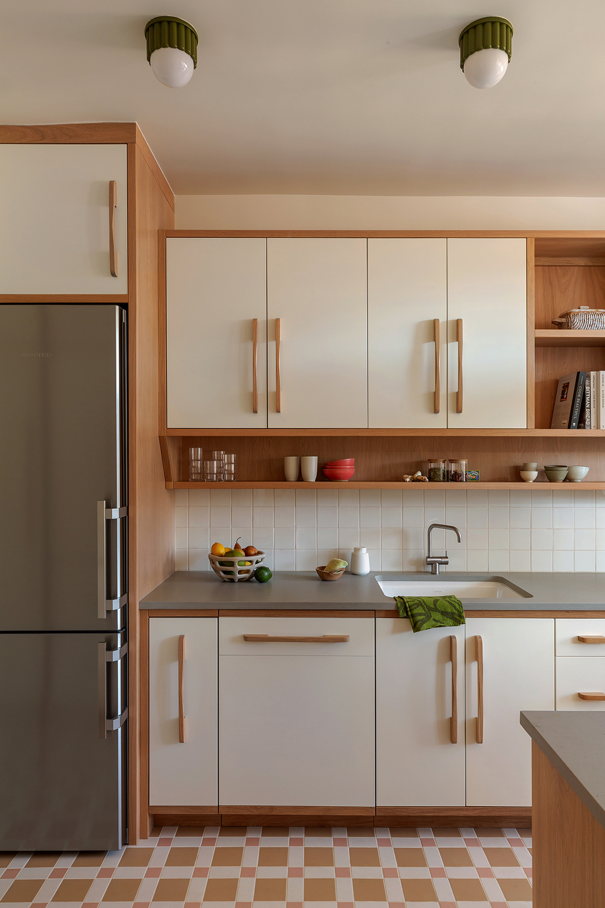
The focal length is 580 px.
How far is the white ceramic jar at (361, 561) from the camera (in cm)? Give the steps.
Edges: (360, 547), (360, 575)
Real size ≈ 12.9 cm
Size in pixels = 575 - 547 = 28 px
Distance from the camera = focal length × real size / size in pixels = 580 × 12.9 / 28 = 267.2 cm
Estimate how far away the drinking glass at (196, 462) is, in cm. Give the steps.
Edges: (195, 447), (195, 480)
Real size ≈ 15.1 cm
Size in pixels = 480 - 447 = 33 px
Distance from the camera = focal length × real size / size in pixels = 580 × 15.1 / 33 = 265.4 cm
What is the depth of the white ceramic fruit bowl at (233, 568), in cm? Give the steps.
Edges: (208, 559), (264, 557)
Real size ≈ 24.1 cm
Size in pixels = √((264 - 208)² + (559 - 557)²) = 56 px
Distance from the camera = focal length × real size / size in pixels = 580 × 24.1 / 56 = 249.6 cm
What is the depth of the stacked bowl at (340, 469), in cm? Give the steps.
Edges: (322, 470), (354, 468)
Real size ≈ 14.6 cm
Size in pixels = √((354 - 322)² + (470 - 468)²) = 32 px
Distance from the camera = focal length × real size / size in pixels = 580 × 14.6 / 32 = 264.6 cm
